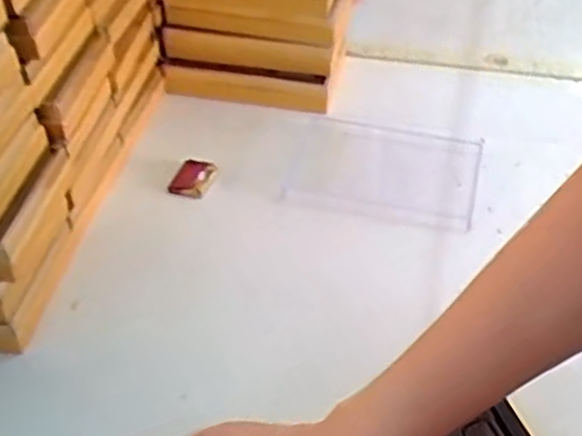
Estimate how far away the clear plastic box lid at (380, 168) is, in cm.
69.5
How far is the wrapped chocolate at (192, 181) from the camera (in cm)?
66.9
